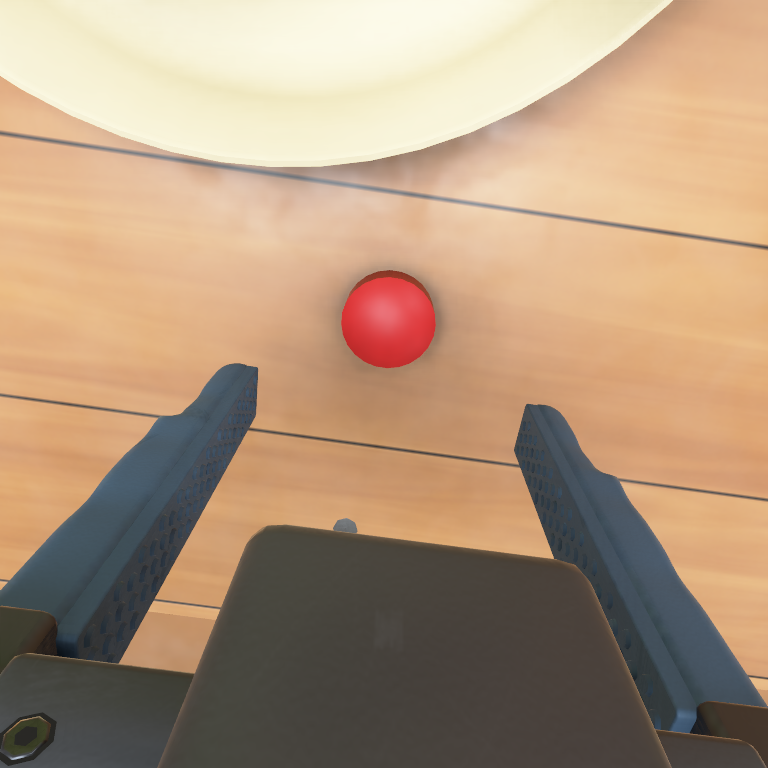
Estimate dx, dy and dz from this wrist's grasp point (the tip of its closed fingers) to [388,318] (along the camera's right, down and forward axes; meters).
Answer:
(0.000, -0.035, 0.055)

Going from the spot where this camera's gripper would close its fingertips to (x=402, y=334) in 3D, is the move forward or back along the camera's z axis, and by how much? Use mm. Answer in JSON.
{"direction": "forward", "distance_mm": 58}

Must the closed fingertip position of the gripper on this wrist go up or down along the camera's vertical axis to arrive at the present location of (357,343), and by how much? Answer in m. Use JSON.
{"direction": "up", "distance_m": 0.025}

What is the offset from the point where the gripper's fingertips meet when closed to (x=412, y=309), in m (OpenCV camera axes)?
(0.010, -0.038, 0.055)

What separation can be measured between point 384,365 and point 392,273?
0.04 metres

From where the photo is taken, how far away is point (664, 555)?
10.5 centimetres

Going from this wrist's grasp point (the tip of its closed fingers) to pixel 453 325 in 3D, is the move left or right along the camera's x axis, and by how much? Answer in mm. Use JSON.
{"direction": "right", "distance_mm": 30}

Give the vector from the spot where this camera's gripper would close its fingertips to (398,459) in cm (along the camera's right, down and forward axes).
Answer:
(0.6, 3.0, 10.5)

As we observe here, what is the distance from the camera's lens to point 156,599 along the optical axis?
316 mm

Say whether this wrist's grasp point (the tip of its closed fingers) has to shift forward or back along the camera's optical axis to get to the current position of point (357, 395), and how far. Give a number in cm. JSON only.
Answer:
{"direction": "forward", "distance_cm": 9.2}

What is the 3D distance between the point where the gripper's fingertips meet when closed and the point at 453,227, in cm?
9.8

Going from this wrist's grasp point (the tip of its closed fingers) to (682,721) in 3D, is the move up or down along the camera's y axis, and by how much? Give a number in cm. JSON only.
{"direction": "down", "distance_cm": 3.8}

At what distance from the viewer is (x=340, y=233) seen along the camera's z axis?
23.1cm

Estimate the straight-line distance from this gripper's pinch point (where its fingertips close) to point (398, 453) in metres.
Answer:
0.11

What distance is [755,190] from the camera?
8.62 inches

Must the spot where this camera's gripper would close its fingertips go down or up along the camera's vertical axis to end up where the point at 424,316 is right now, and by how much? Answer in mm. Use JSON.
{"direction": "up", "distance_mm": 36}

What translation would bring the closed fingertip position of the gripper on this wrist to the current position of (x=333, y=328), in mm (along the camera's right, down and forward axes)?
(-24, -33, 79)

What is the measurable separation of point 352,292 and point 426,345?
3.8cm

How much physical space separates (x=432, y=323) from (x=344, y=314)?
0.122ft

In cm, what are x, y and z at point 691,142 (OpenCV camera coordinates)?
(12.0, -9.4, 21.3)
